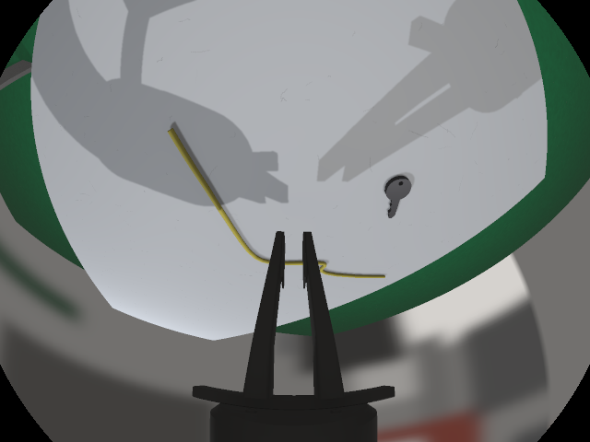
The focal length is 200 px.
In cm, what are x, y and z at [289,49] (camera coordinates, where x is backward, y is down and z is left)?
(-7.4, -8.3, 0.2)

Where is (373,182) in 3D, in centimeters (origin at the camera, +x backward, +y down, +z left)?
(-13.9, -2.8, -5.7)

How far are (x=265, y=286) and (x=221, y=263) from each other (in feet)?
0.465

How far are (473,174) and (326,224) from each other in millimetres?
143

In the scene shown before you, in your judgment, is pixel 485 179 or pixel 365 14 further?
pixel 485 179

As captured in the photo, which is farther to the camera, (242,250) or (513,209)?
(513,209)

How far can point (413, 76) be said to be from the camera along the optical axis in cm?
8.0

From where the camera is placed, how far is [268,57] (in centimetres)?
7.7

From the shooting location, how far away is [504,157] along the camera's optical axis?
0.354 ft

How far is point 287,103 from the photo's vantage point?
9.7cm

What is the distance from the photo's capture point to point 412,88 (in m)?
0.085

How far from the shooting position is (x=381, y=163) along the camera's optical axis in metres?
0.126

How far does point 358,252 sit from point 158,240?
8.63 inches

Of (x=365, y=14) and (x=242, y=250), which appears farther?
(x=242, y=250)

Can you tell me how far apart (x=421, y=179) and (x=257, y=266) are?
188mm

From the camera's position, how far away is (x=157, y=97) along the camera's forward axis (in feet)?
0.277

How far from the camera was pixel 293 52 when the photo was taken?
75 mm
